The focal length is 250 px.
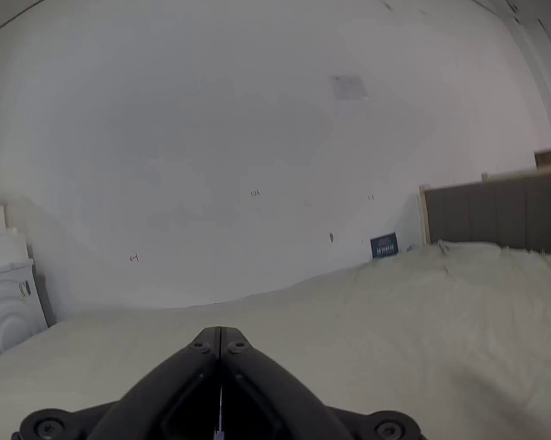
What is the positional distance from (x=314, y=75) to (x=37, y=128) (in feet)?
5.54

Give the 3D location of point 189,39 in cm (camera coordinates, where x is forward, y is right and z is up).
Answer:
(109.9, -43.1, 104.9)

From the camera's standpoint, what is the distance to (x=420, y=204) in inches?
51.25

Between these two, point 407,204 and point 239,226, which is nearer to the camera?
point 239,226

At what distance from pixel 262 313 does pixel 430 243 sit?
1037 mm

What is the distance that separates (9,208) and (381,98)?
2.40 meters

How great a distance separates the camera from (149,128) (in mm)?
1064

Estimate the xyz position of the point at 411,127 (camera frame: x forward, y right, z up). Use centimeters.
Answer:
(134.8, 87.5, 55.9)

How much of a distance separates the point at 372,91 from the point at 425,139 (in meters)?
0.46

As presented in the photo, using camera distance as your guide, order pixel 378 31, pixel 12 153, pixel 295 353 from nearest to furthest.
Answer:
1. pixel 295 353
2. pixel 12 153
3. pixel 378 31

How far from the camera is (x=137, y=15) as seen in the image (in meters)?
1.03

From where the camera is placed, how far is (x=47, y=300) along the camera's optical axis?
93.7 cm

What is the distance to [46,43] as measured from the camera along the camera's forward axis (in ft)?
2.92

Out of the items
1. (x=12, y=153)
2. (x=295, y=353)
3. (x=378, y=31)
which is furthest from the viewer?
(x=378, y=31)

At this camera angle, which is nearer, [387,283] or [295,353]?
[295,353]

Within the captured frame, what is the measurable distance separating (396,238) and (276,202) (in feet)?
2.35

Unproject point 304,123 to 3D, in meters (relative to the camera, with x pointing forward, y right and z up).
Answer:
(1.214, 0.164, 0.492)

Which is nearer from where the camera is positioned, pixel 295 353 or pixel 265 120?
pixel 295 353

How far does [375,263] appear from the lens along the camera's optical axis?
1166 millimetres

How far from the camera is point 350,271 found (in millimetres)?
1127

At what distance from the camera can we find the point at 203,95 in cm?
111.6

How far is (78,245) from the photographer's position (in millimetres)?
988

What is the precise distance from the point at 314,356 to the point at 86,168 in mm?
1314
